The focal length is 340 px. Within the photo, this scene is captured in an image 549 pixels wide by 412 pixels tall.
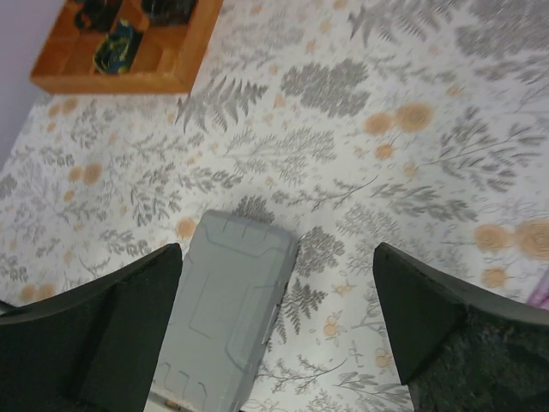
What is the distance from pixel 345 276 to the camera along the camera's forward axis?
1.196ft

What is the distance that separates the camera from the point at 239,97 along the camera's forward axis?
1.617 feet

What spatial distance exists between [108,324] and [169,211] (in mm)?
401

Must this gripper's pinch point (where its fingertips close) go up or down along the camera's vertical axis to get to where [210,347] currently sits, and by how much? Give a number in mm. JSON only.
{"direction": "down", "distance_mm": 121}

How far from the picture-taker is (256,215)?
16.69 inches

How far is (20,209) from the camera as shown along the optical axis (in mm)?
585

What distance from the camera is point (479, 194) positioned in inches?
13.54

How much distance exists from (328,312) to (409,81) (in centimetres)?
29.1

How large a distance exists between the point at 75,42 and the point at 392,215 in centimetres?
63.0

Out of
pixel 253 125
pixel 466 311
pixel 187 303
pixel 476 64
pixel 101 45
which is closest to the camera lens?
pixel 466 311

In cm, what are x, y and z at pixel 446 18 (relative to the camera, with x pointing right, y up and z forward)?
(21.3, 24.1, 41.9)

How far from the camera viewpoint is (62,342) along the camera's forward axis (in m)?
0.069

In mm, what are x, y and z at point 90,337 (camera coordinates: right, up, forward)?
(-44, -30, 79)

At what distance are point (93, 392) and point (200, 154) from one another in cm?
42.9

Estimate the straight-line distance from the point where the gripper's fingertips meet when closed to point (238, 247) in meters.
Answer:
0.218

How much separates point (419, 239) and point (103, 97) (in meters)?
0.578

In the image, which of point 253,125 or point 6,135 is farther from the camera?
point 6,135

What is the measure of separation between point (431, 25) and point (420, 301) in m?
0.444

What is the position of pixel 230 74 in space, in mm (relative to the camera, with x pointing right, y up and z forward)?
(-72, 208, 514)

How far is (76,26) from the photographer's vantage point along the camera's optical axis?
585mm

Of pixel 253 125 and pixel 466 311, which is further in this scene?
pixel 253 125

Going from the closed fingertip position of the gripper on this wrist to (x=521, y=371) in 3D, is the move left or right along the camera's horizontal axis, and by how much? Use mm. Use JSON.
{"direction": "right", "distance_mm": 44}

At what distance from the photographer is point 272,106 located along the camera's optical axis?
1.534ft

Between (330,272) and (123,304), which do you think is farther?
(330,272)

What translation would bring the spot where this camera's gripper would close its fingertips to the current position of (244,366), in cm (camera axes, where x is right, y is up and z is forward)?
(-3.1, -13.5, 17.8)

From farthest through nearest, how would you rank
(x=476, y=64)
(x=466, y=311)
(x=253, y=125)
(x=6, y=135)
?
(x=6, y=135)
(x=253, y=125)
(x=476, y=64)
(x=466, y=311)

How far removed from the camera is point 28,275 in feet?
1.735
